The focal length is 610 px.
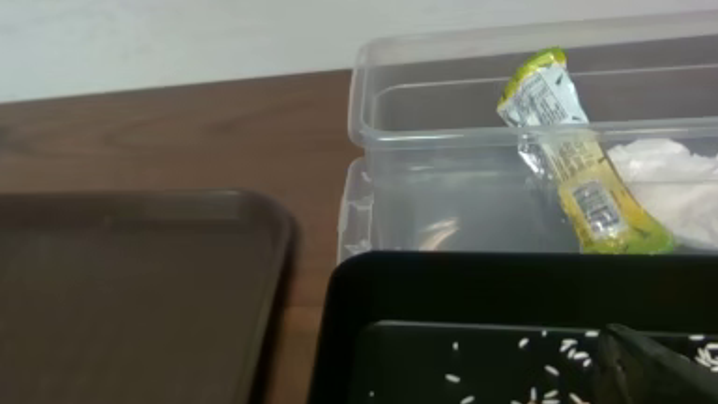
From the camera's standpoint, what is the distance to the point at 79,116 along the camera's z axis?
0.569m

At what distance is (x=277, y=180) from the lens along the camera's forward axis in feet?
1.486

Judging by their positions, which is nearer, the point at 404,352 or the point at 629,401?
the point at 629,401

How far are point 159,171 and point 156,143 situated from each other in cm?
5.1

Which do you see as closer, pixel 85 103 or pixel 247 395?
pixel 247 395

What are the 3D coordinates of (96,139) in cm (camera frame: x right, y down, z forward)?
(-24.1, -5.7, 52.9)

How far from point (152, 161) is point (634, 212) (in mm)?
352

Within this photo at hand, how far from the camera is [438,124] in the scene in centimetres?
41.0

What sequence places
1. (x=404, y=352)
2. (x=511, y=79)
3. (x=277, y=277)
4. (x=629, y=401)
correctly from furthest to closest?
(x=511, y=79) → (x=277, y=277) → (x=404, y=352) → (x=629, y=401)

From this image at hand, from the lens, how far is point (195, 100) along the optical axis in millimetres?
581

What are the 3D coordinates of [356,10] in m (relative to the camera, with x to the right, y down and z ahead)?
(-0.003, -0.186, 0.581)

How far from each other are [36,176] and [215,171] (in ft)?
0.525

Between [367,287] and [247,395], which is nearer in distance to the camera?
[247,395]

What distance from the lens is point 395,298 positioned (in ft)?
1.057

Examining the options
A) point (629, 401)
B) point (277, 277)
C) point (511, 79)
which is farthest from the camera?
point (511, 79)

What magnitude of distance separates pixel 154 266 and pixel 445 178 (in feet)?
0.616

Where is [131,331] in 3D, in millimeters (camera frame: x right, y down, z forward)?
(-127, 73, 331)

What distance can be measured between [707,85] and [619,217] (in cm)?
12.3

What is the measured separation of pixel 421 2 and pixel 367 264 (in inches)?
13.83

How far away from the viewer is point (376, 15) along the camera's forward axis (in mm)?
584

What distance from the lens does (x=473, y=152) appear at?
0.319 m

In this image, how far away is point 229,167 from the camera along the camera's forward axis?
1.552 ft

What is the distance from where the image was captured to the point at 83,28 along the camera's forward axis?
22.71 inches
